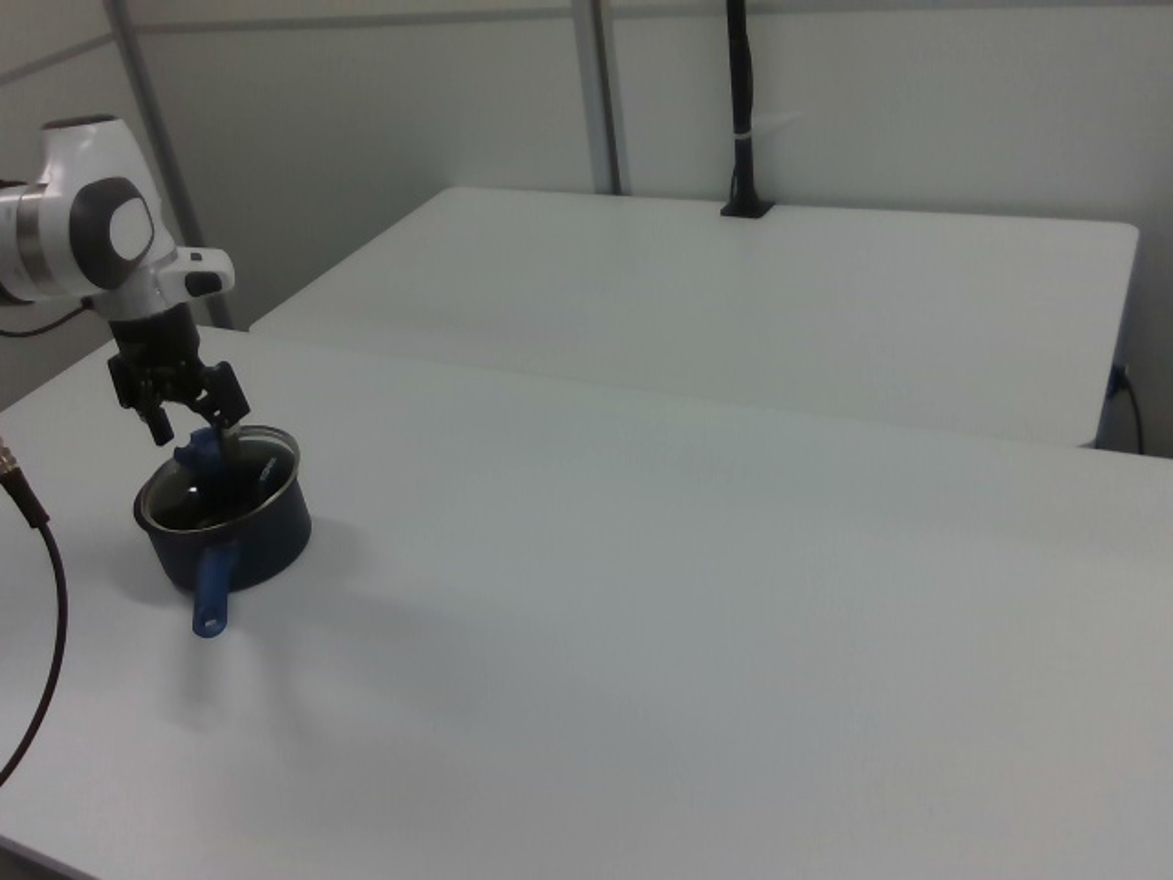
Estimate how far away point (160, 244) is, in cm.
103.5
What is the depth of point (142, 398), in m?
1.14
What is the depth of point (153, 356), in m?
1.07
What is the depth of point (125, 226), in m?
0.94
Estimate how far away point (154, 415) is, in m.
1.17
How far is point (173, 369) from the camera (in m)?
1.10
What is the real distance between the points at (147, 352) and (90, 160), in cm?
19.5
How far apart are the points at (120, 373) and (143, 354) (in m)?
0.09
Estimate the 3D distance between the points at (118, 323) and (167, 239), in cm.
9.8
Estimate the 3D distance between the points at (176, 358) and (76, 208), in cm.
20.6
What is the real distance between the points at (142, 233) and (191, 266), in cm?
8.5
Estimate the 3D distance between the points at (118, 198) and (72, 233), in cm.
5.6
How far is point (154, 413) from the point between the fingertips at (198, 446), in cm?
5.7
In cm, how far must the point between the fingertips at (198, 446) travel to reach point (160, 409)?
5.7
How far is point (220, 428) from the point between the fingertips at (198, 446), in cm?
6.2
